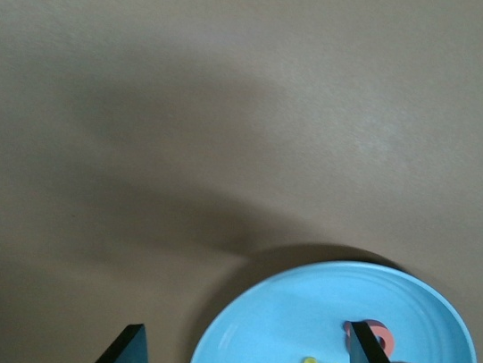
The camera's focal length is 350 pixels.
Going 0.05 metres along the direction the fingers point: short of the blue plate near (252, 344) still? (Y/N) Y
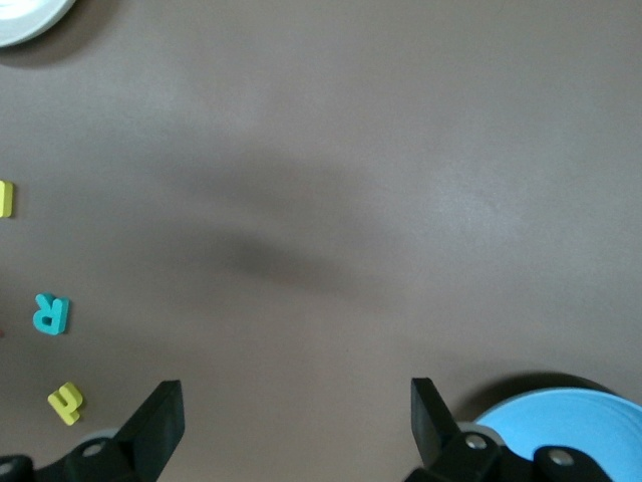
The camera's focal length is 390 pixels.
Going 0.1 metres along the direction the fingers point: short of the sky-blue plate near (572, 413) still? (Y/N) Y
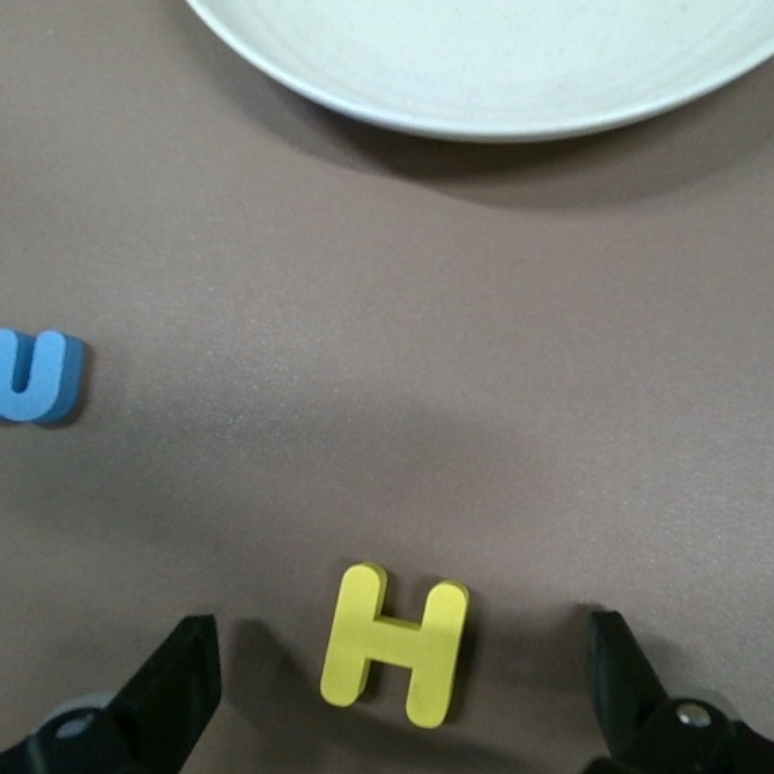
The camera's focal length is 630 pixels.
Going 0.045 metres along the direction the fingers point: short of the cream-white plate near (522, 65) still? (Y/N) N
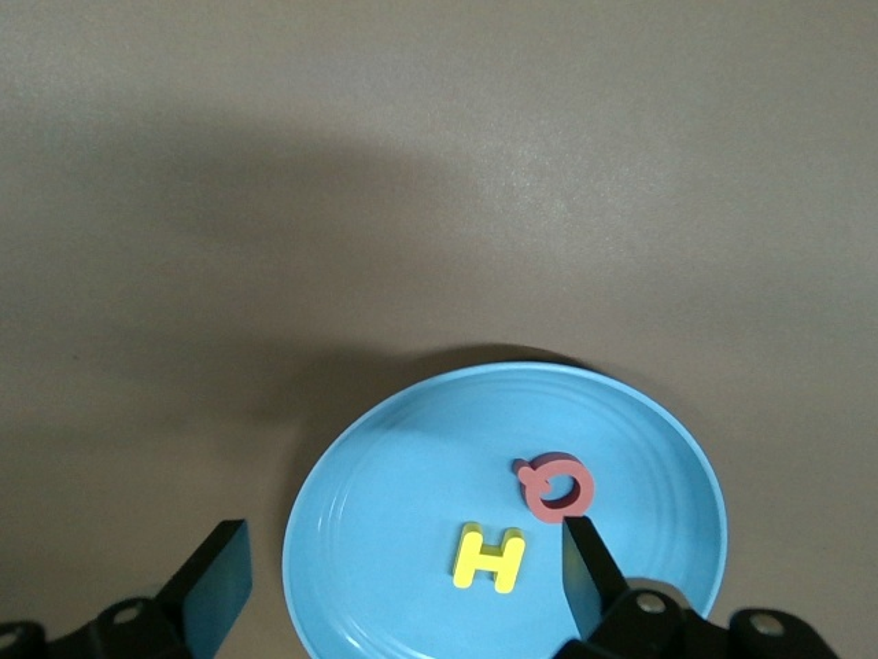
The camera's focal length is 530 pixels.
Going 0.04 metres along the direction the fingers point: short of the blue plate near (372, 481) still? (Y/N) Y
